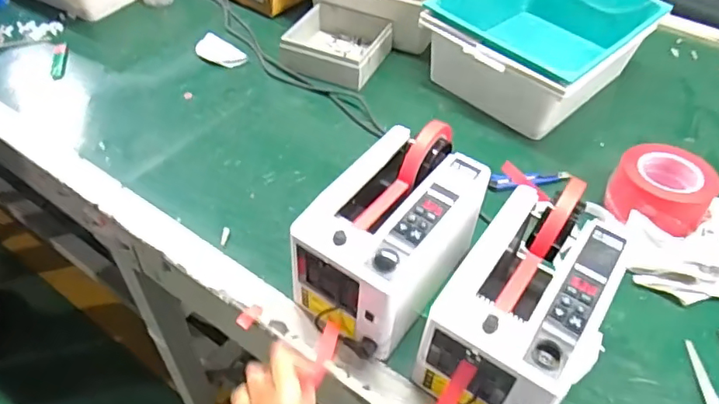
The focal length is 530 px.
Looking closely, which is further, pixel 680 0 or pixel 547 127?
pixel 680 0

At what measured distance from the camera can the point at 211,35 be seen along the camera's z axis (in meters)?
1.027

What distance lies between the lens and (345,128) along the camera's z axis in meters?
0.871

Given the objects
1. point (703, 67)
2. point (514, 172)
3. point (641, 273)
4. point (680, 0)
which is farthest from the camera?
point (680, 0)

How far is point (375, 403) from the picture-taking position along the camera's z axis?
0.567m

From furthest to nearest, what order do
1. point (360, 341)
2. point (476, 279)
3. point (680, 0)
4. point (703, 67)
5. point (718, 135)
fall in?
point (680, 0) > point (703, 67) > point (718, 135) > point (360, 341) > point (476, 279)

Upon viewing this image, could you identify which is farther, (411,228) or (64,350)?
(64,350)

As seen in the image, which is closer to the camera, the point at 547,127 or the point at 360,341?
the point at 360,341

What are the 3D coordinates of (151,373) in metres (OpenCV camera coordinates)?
(-0.552, 0.453, 1.412)

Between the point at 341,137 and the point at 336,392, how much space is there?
39.8 cm

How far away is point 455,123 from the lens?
86.7cm

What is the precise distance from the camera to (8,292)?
54.59 inches

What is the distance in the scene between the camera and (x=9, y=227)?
64.84 inches

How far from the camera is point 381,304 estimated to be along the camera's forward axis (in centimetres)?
53.5

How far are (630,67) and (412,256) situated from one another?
77.2 cm

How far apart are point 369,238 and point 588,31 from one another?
2.421 feet

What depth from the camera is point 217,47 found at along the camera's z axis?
3.307ft

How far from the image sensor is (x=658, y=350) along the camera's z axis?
626 millimetres

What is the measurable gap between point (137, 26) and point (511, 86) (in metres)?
0.745

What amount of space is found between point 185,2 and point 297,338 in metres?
0.836

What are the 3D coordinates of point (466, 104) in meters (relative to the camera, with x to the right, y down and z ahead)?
(0.184, -0.168, 0.919)

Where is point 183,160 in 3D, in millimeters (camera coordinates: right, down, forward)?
(-266, -63, 808)

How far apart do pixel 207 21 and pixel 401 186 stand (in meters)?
0.683
